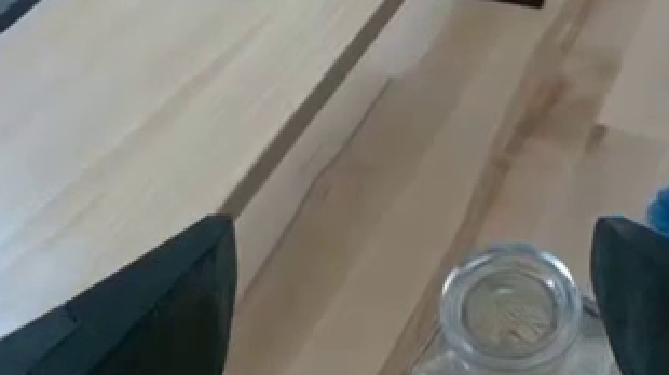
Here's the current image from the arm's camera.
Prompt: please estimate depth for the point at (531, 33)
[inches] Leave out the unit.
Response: 19.0

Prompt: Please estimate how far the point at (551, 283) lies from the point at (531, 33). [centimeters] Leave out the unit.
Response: 29.6

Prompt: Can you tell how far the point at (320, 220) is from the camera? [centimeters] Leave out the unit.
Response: 42.8

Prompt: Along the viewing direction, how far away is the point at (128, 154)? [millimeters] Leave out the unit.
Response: 287

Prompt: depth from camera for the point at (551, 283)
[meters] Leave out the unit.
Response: 0.231

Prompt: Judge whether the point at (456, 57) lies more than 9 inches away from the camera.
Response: Yep

